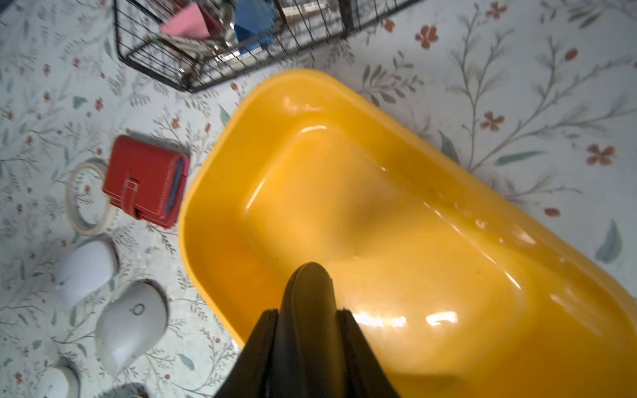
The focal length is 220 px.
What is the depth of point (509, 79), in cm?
15.9
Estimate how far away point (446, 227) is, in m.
0.168
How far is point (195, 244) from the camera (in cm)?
18.0
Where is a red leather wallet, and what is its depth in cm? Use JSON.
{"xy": [147, 174], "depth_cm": 24.2}
